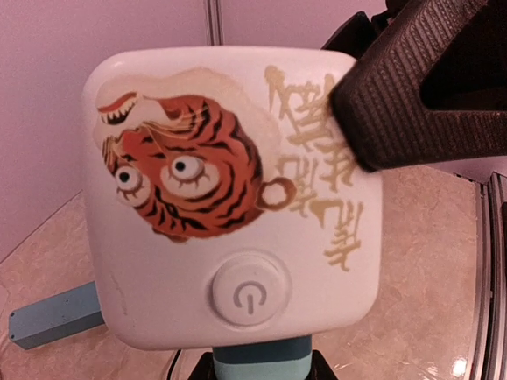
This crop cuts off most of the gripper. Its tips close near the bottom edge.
Up or down, and how much, to bring the fingers in line with the white cube socket at x=235, y=209 in the wrist camera picture in millimetres?
=> up: 65 millimetres
If I wanted my jaws lined up with the white cube socket at x=235, y=209, how far would I slide sideways in millimetres?
=> left: 5 millimetres
